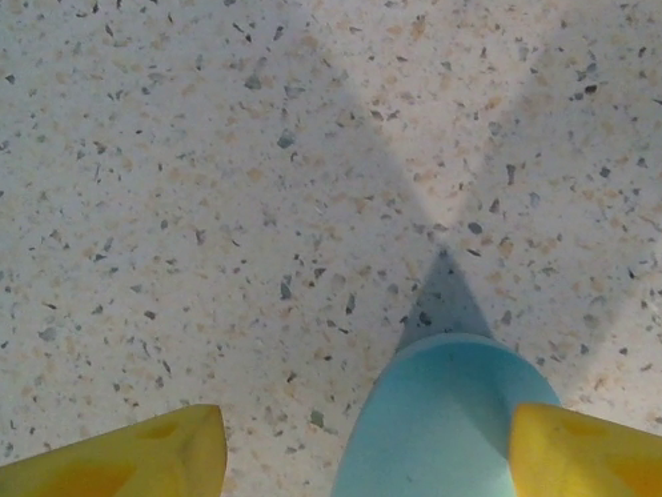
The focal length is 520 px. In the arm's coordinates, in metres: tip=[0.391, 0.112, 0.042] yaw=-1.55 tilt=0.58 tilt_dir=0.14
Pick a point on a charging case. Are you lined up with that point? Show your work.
Charging case: pixel (434, 448)
Where the gripper would land: (368, 423)
Gap right in the image ≈ 0.013 m
Gap up in the image ≈ -0.004 m
Image right, in the arm's axes = (cos(yaw), sin(yaw)) = (cos(-1.55), sin(-1.55)) = (0.021, -1.000)
Image up, in the arm's axes = (-sin(yaw), cos(yaw)) = (1.000, 0.021)
Move = gap right × image right + gap up × image up = 0.013 × (0.021, -1.000) + (-0.004) × (1.000, 0.021) = (-0.004, -0.013) m
Goal = tip + move = (0.391, 0.112) + (-0.004, -0.013) = (0.387, 0.099) m
Length of the move = √((-0.004)² + (-0.013)²) = 0.014 m
Lined up (within 0.02 m)? 0.014 < 0.02, so yes
